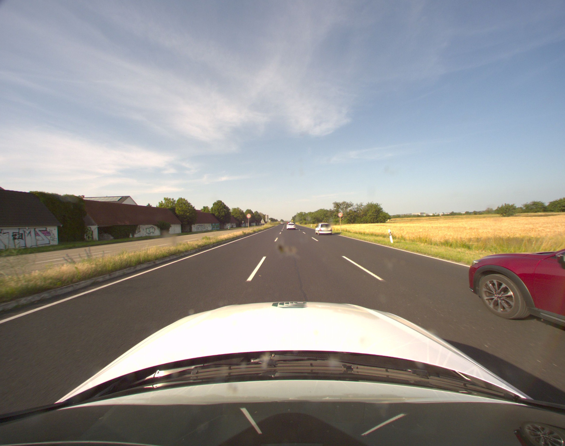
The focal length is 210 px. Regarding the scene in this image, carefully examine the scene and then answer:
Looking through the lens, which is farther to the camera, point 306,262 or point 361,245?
point 361,245

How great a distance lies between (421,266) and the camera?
705 cm

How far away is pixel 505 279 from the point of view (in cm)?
327

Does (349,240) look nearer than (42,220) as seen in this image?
Yes

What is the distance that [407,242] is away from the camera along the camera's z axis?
47.2 ft

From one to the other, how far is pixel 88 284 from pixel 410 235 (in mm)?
18939

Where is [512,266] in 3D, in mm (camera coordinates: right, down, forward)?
(3412, 663, 3190)

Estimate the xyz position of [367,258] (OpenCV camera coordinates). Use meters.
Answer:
(3.30, 1.49, 8.58)

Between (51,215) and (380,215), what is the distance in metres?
73.9

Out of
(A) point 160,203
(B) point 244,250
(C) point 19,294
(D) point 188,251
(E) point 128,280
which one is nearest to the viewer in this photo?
(C) point 19,294

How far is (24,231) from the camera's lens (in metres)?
23.1

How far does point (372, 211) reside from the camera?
2724 inches

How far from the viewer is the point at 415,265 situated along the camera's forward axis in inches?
291

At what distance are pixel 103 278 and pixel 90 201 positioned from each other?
127ft

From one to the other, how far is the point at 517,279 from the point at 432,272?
10.8 ft

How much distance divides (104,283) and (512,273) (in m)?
8.54

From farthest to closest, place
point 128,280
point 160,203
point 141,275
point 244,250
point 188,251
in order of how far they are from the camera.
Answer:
point 160,203
point 244,250
point 188,251
point 141,275
point 128,280

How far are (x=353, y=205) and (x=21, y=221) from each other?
7241 cm

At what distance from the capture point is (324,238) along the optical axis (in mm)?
20290

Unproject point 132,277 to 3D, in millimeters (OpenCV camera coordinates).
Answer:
(-4443, 1590, 6088)

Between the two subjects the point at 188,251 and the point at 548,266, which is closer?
the point at 548,266

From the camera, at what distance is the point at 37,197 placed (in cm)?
2653

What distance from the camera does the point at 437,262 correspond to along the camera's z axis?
7731mm
